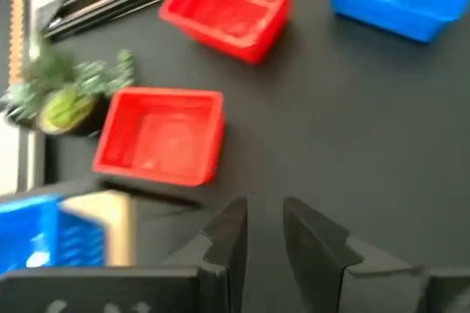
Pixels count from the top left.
### left/right distance from the fingertips to the blue basket at (x=22, y=234)
A: right 19.1 cm
B: left 19.1 cm
B

### The red perforated plastic basket at (x=161, y=138) sideways from the fingers: how far?
A: right 12.5 cm
B: left 12.5 cm
B

### What's the tool-frame vertical offset between the gripper's line and the blue basket at (x=22, y=234)?
A: up 8.2 cm
B: down 8.2 cm
B

### I need the approach-axis distance from the fingertips to the red perforated plastic basket at (x=161, y=138).
A: 64.1 cm
B: 29.7 cm
C: 6.4 cm
D: 13.7 cm
B

